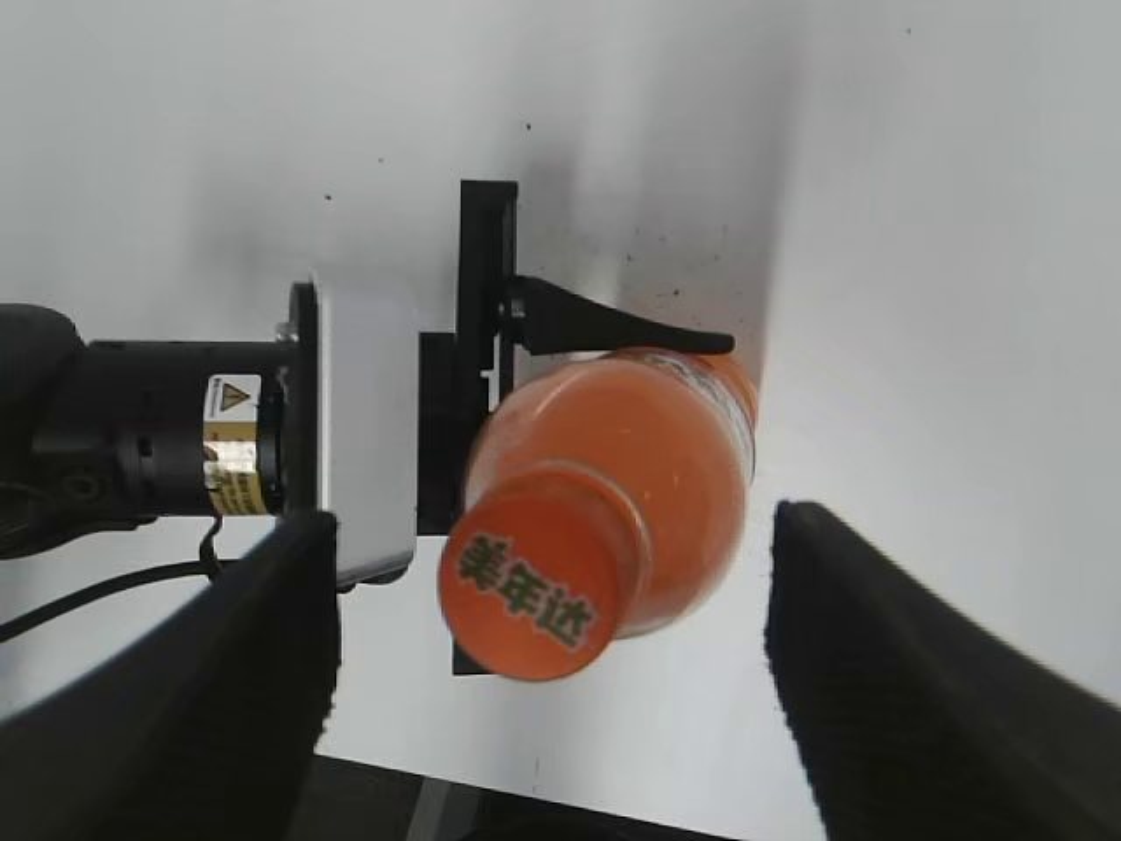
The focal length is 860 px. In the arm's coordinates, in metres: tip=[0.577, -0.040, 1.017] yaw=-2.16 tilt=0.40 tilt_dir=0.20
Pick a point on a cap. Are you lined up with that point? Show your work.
Cap: pixel (531, 593)
Where the gripper would land: (562, 562)
Error right in the picture ≈ -0.004 m
Error up in the picture ≈ -0.004 m
Picture right, in the arm's axes = (cos(yaw), sin(yaw)) = (cos(-2.16), sin(-2.16)) = (-0.556, -0.831)
Picture up, in the arm's axes = (-sin(yaw), cos(yaw)) = (0.831, -0.556)
Move = error right * picture right + error up * picture up = -0.004 * (-0.556, -0.831) + (-0.004) * (0.831, -0.556) = (-0.001, 0.006) m
Goal = tip + move = (0.577, -0.040) + (-0.001, 0.006) = (0.576, -0.034) m
Distance to move = sqrt((-0.001)^2 + 0.006^2) = 0.006 m
Lined up (within 0.02 m)? 0.006 < 0.02, so yes
